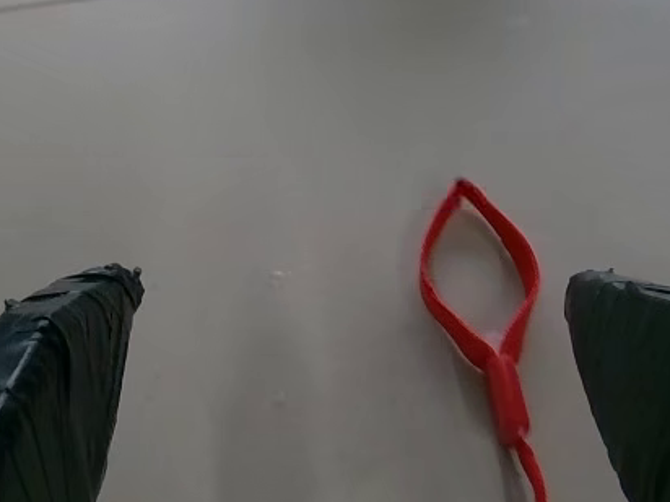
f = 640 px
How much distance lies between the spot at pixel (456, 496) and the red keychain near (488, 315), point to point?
4.6 cm
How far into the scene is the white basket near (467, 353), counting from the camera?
White basket not found
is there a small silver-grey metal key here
No
